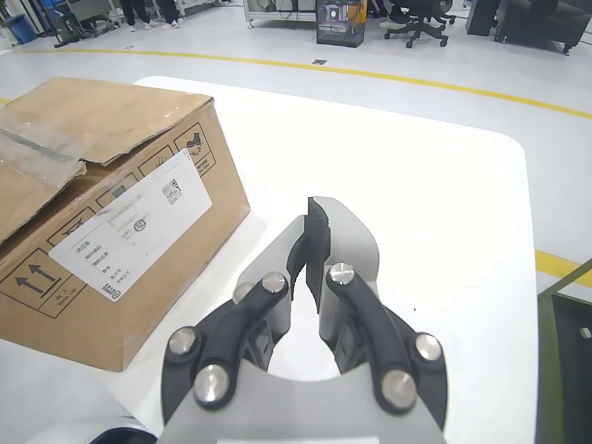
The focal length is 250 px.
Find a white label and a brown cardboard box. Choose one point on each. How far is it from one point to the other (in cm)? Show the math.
White label: pixel (111, 249), depth ≈ 18.0 cm
Brown cardboard box: pixel (123, 178), depth ≈ 17.4 cm
Gap across the image ≈ 5.4 cm
Depth gap = 18.0 - 17.4 = 0.6 cm
Straight-line distance = sqrt(gap across the image^2 + depth gap^2) = sqrt(5.4^2 + 0.6^2) = 5.4 cm
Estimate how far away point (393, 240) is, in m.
0.31
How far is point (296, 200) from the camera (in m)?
0.37
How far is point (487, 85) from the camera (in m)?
1.86
